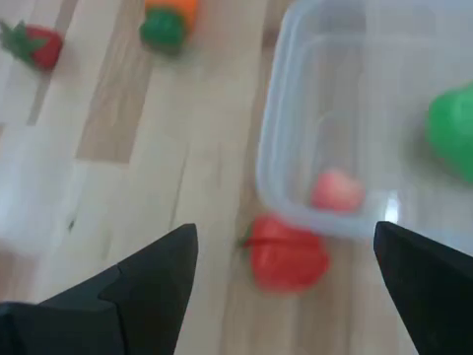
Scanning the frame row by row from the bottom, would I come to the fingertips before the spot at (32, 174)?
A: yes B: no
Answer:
A: yes
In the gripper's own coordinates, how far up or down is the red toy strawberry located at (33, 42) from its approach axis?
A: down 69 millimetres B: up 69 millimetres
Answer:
B: up 69 millimetres
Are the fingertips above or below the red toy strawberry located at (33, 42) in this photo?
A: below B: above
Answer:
A: below
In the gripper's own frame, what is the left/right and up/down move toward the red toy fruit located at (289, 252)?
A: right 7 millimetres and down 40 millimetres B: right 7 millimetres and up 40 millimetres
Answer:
A: right 7 millimetres and down 40 millimetres
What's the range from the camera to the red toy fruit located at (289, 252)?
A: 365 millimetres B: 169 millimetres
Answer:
B: 169 millimetres
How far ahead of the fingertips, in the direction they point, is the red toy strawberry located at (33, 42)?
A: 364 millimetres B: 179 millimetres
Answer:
B: 179 millimetres
